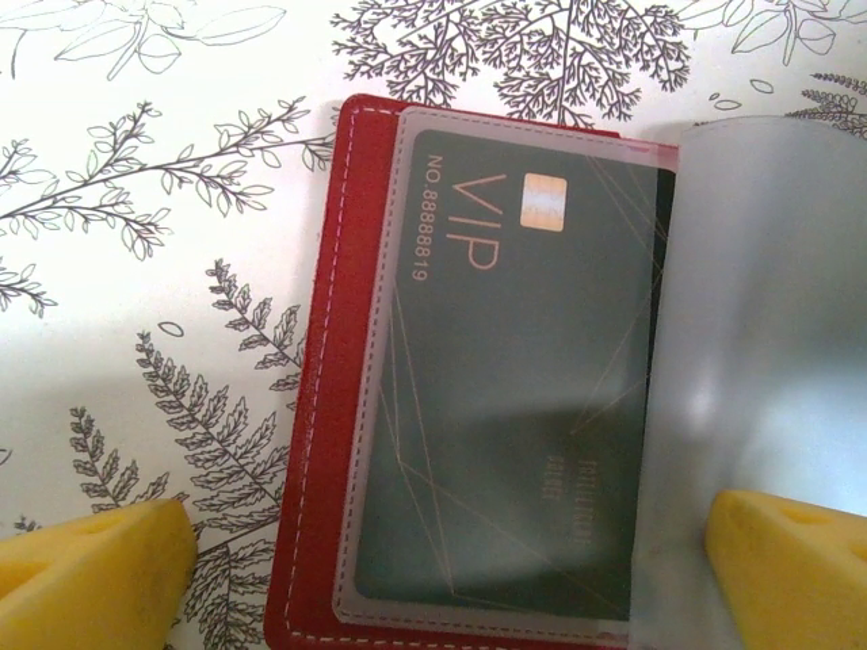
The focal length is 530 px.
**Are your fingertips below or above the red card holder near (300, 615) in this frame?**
The fingertips appear above the red card holder near (300, 615) in the frame.

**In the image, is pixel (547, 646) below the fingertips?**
Yes.

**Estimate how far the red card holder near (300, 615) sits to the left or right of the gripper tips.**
About 2.5 cm to the left, I think.

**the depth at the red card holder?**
The red card holder sits about 8.8 cm away.

